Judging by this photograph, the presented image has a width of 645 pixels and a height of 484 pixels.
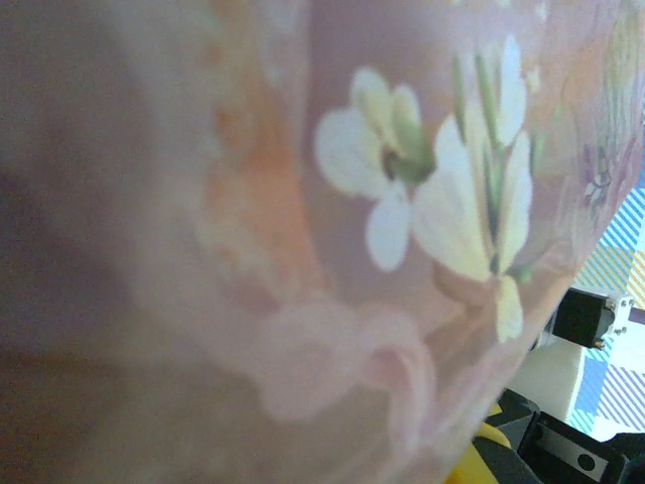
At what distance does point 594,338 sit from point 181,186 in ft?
0.62

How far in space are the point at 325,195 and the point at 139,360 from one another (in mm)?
27

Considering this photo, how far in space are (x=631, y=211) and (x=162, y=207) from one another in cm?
70.5

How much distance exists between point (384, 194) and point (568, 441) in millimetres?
166

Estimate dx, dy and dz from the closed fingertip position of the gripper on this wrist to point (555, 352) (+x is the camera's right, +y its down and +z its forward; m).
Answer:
(0.107, 0.014, 0.085)

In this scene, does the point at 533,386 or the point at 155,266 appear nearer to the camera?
the point at 155,266

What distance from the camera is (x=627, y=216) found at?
0.57 meters

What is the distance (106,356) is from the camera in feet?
0.12

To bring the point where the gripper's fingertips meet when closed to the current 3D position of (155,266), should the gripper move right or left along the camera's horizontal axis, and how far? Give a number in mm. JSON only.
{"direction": "left", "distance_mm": 17}

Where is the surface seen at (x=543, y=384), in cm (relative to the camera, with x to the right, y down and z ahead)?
(10.2, 6.3, 17.6)

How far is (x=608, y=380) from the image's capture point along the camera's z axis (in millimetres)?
597

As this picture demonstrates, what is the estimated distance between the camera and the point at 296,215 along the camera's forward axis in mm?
47

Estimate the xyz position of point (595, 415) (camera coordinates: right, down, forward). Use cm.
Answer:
(43.3, 26.9, 60.9)

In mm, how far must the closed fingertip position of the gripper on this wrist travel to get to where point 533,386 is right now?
133

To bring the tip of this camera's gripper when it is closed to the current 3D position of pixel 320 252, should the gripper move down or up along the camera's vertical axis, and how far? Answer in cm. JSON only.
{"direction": "up", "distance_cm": 3.4}

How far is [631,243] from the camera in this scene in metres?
0.57

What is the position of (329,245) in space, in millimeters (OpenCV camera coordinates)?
(2, 0, 49)

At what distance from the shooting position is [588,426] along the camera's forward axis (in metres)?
0.62

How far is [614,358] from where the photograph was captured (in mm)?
591

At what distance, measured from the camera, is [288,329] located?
0.05 m

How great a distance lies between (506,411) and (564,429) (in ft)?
0.12

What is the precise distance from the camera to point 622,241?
0.57 m

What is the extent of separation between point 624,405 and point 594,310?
58.0 cm

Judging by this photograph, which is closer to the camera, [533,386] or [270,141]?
[270,141]
